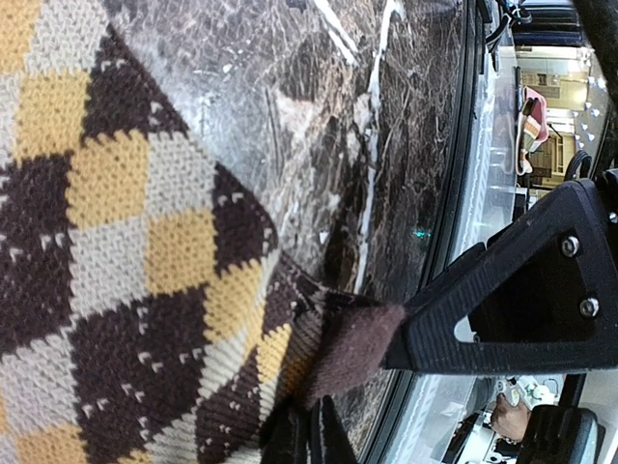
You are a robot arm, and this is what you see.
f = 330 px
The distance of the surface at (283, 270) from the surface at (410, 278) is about 10 centimetres.
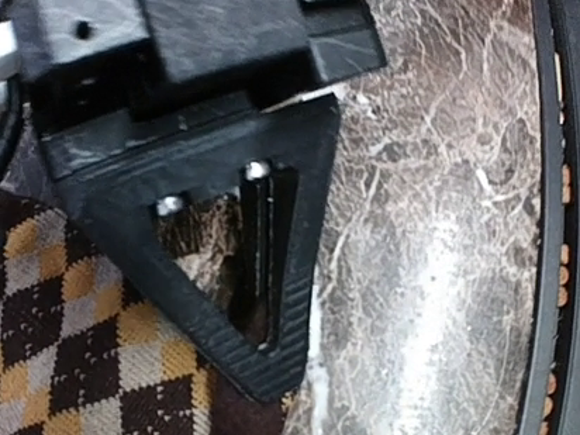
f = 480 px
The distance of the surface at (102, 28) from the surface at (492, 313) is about 15 centimetres.
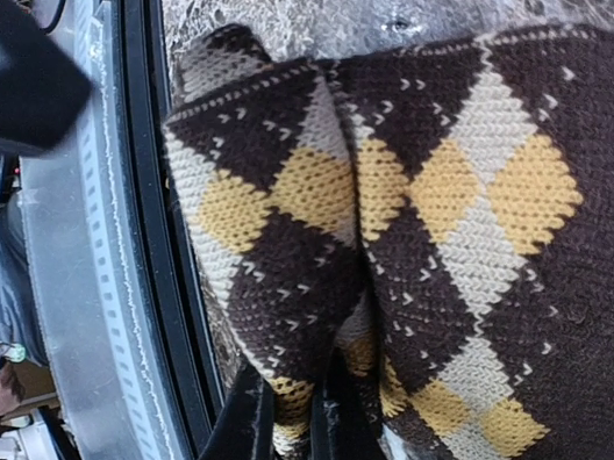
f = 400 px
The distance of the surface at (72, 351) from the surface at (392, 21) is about 36 centimetres.
